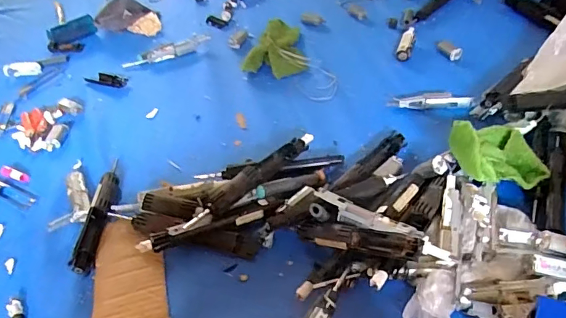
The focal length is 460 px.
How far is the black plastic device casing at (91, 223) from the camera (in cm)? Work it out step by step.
Edge pixels: (117, 160), (74, 271)
Actual span ≈ 13.1 cm
Span in pixels = sqrt((117 - 74)^2 + (271 - 160)^2) = 119 px
Distance from the camera = focal length * actual span / span in pixels = 460 * 13.1 / 119 = 50.6 cm
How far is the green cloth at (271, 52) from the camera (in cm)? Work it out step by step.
Edge pixels: (241, 66), (308, 66)
Actual span ≈ 10.8 cm
Span in pixels = 308 - 241 = 67 px
Distance from the camera = focal length * actual span / span in pixels = 460 * 10.8 / 67 = 74.1 cm
